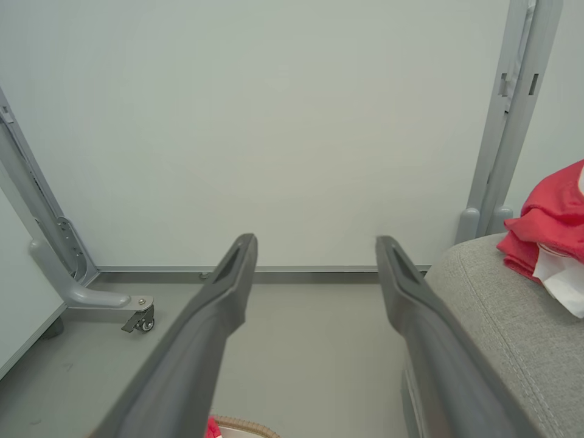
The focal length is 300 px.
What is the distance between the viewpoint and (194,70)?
1.788 ft

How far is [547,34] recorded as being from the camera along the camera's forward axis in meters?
0.453

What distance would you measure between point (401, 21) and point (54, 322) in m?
0.979

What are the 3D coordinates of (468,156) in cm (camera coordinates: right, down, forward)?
(34.8, -12.3, 56.7)

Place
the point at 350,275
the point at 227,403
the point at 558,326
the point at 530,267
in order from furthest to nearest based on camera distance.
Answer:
the point at 350,275, the point at 227,403, the point at 530,267, the point at 558,326

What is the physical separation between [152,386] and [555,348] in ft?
0.999

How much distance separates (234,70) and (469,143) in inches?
18.24

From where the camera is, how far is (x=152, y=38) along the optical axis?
523 millimetres

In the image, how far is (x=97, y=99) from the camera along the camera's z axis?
0.591 meters

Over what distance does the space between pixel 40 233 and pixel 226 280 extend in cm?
77.0

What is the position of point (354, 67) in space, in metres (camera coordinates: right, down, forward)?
(0.111, -0.266, 0.514)

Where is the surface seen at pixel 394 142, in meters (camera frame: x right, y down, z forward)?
(0.200, -0.149, 0.571)

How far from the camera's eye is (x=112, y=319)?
2.476ft

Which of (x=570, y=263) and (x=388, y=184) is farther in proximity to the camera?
(x=388, y=184)

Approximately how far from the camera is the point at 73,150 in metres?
0.655

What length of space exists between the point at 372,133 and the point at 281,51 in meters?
0.221

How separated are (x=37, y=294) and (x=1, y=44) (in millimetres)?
505

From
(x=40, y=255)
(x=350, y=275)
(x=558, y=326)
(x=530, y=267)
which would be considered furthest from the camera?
(x=350, y=275)

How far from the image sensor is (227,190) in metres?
0.666

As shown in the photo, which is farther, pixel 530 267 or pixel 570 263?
pixel 530 267

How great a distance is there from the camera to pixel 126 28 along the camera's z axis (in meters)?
0.518

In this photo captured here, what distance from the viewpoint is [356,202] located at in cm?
64.6

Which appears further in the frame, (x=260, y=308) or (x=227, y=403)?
(x=260, y=308)
